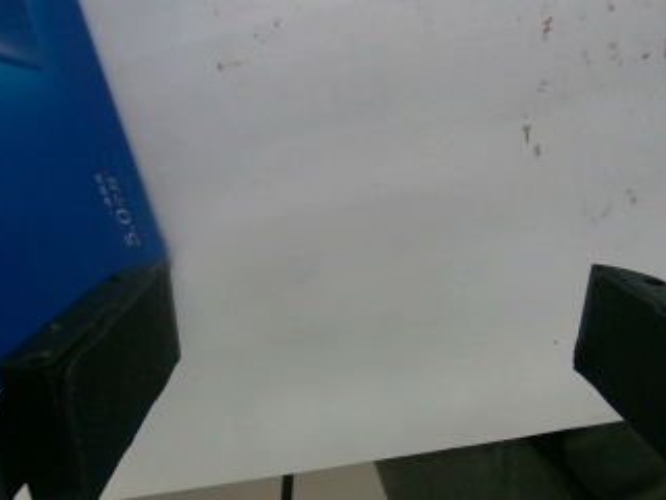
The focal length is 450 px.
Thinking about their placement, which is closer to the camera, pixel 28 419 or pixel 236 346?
pixel 28 419

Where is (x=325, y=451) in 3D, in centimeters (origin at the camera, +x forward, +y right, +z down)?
(25.6, -0.4, 11.4)

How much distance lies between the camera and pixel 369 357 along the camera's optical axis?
0.241 meters

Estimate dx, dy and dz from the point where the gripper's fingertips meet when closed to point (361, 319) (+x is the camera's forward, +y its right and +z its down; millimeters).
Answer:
(122, 6, 29)

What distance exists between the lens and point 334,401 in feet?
0.814

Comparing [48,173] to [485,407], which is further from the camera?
[485,407]

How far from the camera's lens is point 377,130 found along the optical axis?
21.2cm

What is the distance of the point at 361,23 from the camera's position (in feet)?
0.658

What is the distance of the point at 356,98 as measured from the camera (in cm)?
20.9

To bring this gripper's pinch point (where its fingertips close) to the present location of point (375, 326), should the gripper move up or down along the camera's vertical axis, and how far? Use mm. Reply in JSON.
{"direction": "down", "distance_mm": 32}

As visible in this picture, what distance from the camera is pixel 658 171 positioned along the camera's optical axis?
211 mm

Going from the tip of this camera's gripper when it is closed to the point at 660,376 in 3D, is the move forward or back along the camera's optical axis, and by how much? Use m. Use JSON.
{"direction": "back", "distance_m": 0.046}

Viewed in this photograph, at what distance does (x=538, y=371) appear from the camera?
0.239m

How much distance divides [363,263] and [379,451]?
111 mm

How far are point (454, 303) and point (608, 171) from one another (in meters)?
0.095

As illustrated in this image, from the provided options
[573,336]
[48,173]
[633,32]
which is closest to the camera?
[48,173]

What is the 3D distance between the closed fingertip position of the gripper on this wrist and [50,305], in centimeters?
10.4

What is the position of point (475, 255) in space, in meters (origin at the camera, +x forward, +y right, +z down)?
(0.224, 0.071, 0.003)

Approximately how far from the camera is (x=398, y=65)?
204mm

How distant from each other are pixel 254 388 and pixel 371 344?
0.227 feet

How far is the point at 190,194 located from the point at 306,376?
0.372 feet

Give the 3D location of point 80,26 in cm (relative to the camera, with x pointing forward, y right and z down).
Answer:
(19.9, -11.3, -10.0)

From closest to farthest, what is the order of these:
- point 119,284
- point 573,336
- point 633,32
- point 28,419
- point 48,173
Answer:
point 28,419 < point 119,284 < point 48,173 < point 633,32 < point 573,336

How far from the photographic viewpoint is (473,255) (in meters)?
0.224

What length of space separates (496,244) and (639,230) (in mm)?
68

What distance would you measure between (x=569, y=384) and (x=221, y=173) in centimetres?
21.1

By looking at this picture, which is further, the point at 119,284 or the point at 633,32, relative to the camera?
the point at 633,32
